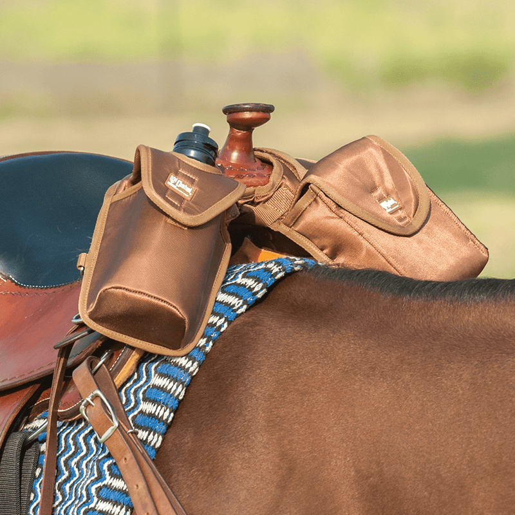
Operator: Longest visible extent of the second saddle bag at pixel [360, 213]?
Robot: Estimated 313mm.
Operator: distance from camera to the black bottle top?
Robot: It's 1023mm away.
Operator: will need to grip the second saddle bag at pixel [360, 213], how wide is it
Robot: About 168mm, judging by the image.
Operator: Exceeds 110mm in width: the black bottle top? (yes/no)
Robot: no
